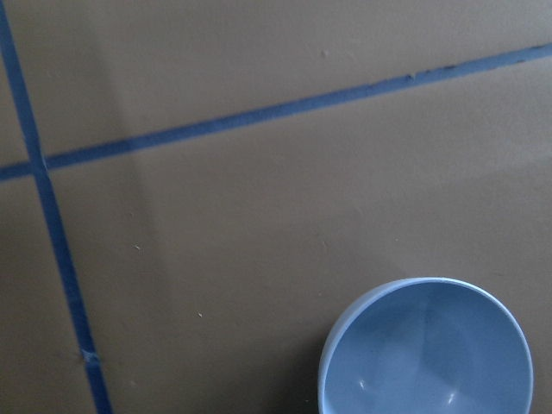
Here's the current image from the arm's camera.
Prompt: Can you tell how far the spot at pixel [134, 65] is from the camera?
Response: Maybe 26.6 centimetres.

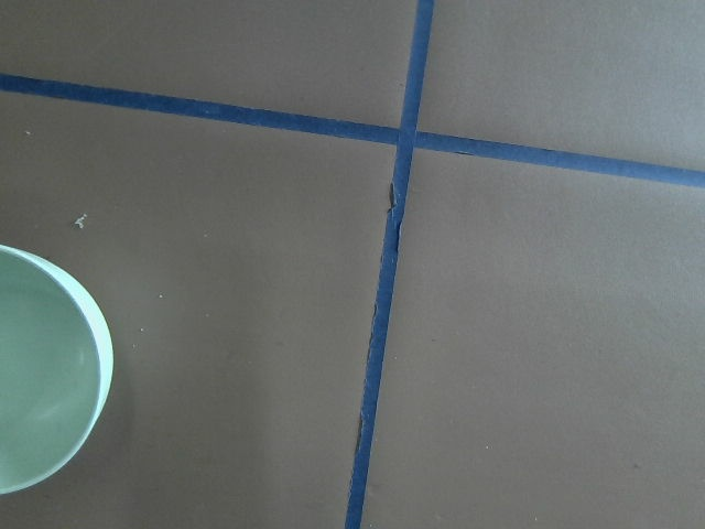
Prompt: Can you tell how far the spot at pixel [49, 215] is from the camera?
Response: Maybe 30.5 centimetres.

